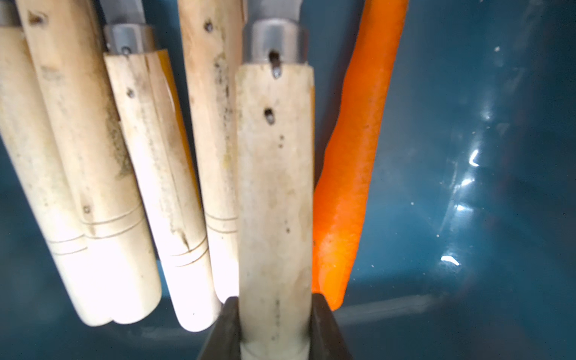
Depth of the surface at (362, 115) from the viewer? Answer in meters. approx. 0.103 meters
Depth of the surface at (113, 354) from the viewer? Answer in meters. approx. 0.137 meters
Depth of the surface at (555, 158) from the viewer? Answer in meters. approx. 0.106 meters
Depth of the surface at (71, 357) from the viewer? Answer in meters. approx. 0.125 meters
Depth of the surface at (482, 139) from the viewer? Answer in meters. approx. 0.125 meters
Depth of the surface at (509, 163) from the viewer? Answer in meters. approx. 0.121 meters
